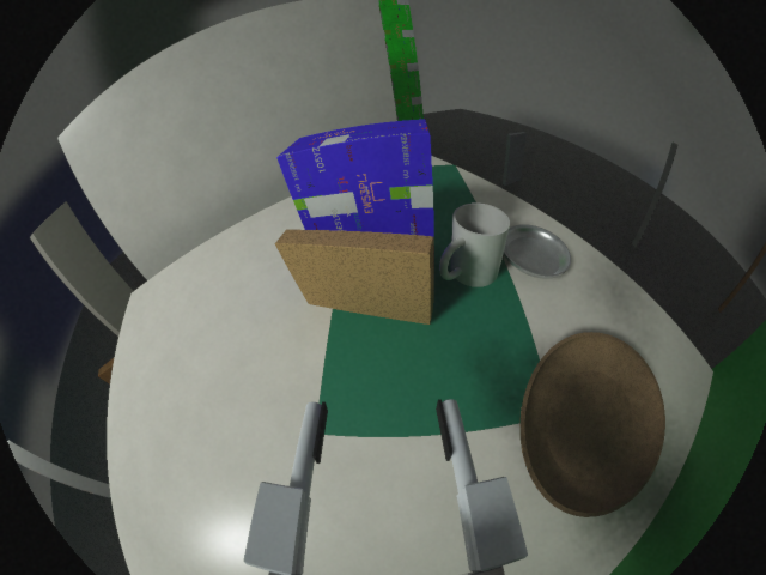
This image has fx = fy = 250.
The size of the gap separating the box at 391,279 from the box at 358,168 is 0.6 in.
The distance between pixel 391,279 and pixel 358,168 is 4.6 in.
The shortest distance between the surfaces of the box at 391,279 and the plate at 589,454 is 5.1 in.
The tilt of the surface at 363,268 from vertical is 0°.
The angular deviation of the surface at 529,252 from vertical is 90°.
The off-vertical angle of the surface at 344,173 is 0°.
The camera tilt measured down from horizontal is 48°.
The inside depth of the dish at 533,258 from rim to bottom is 0.6 in.
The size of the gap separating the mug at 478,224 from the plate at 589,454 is 4.9 in.
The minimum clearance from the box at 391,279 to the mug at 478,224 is 0.9 in.
